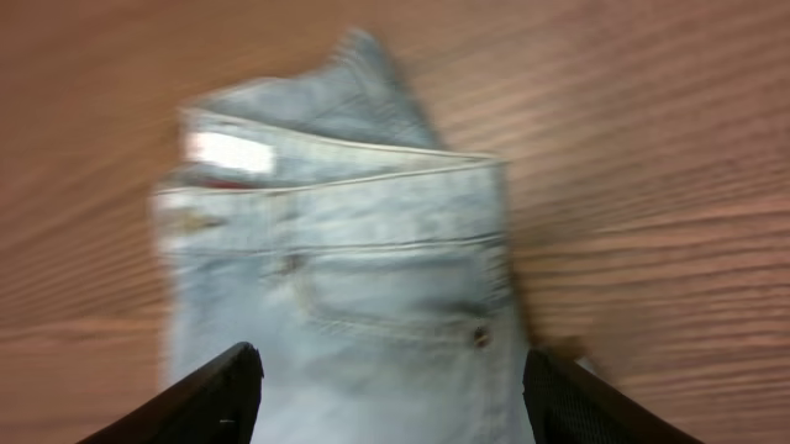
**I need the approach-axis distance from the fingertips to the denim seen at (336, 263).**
about 13 cm

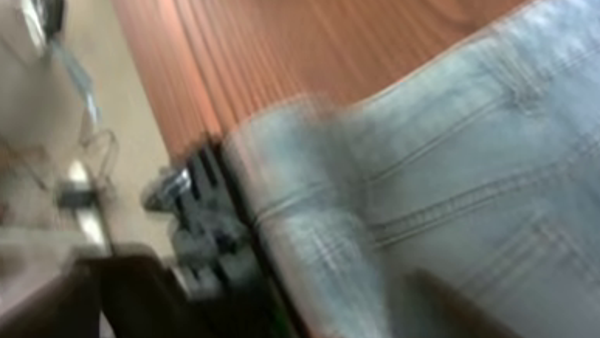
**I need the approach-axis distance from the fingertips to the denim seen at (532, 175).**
about 17 cm

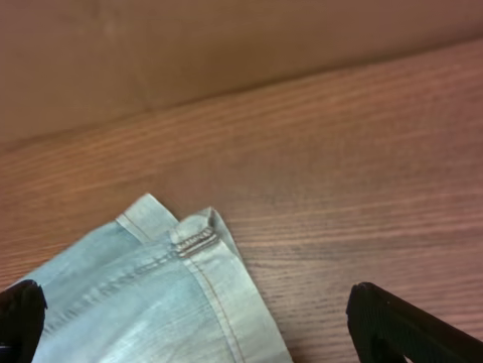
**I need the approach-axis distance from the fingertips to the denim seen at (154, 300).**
about 12 cm

